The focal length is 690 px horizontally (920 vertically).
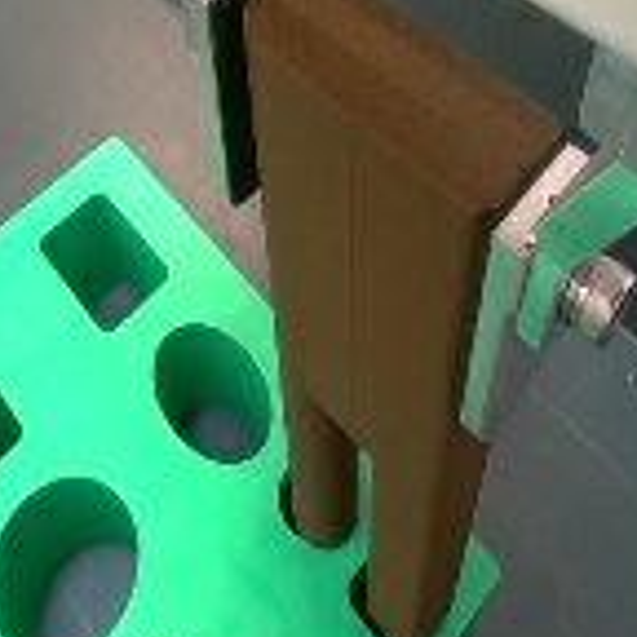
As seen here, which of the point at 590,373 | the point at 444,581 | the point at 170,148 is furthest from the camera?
the point at 170,148

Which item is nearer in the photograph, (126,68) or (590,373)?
(590,373)

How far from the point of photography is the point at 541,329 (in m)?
0.113

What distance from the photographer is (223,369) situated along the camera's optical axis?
307mm

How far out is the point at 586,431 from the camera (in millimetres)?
329

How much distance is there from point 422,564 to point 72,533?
0.169 meters

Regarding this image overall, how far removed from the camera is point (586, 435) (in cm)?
32.8

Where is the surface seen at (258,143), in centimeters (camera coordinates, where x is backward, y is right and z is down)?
(-15.0, -1.3, -2.7)

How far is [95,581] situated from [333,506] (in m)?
0.124

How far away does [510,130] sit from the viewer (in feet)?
0.382

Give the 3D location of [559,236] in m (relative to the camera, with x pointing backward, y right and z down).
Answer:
(-0.105, 0.037, -0.009)

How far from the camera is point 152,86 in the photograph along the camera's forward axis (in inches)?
16.88

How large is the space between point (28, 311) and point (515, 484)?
0.731 ft

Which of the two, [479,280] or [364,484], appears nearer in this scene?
[479,280]

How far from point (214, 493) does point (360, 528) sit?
5.6 cm

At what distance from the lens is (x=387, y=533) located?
0.185 meters

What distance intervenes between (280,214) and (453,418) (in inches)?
1.98

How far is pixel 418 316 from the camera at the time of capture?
5.20 inches

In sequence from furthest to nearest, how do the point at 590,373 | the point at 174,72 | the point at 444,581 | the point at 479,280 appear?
the point at 174,72 > the point at 590,373 > the point at 444,581 > the point at 479,280

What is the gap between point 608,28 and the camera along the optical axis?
0.076m

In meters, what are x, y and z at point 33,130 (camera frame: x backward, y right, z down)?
(-0.411, -0.165, -0.081)

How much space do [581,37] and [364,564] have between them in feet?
0.647
